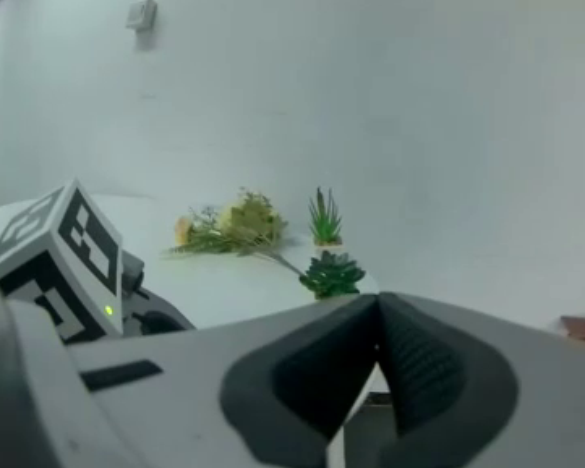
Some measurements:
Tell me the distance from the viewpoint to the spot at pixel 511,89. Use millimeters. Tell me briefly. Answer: Close to 354 millimetres.
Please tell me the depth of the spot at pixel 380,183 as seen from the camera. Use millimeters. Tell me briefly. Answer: Its depth is about 557 millimetres.
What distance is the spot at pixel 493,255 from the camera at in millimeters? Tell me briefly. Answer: It's roughly 525 millimetres from the lens.
